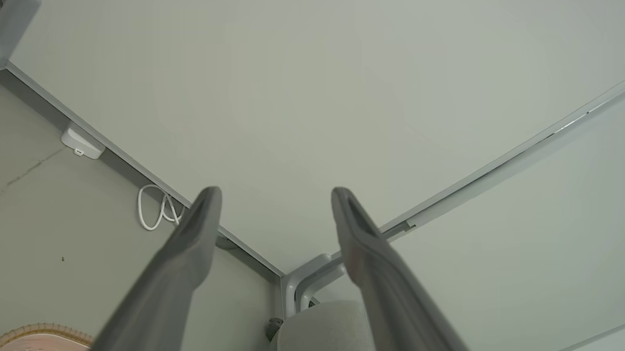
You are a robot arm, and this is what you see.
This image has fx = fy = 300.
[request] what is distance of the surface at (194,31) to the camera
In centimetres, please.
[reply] Approximately 58.9 cm.
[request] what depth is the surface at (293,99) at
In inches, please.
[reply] Approximately 27.1 in.
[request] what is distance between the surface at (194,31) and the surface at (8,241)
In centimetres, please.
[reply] Approximately 52.5 cm.
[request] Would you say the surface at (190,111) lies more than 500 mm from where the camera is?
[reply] Yes.
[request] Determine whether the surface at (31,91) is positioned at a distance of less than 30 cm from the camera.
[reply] No.
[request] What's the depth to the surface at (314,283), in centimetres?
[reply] Approximately 103.0 cm.
